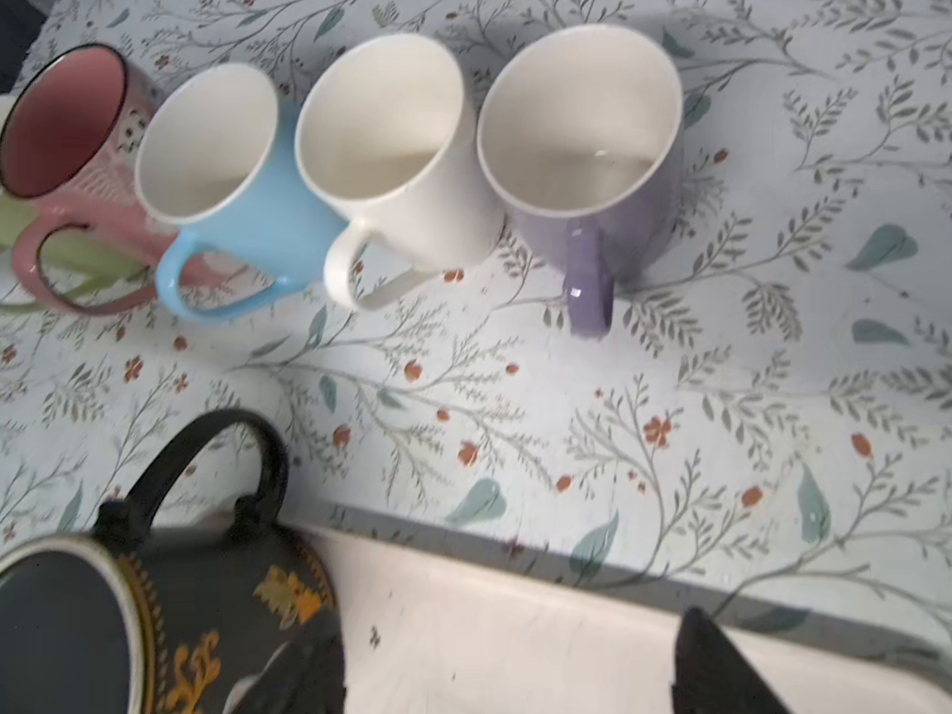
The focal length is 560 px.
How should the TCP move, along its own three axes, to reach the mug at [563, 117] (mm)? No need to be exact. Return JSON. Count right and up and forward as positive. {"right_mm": 31, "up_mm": 46, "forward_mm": 236}
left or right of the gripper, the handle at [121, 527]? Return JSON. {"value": "left"}
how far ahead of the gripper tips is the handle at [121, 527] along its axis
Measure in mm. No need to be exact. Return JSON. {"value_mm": 96}
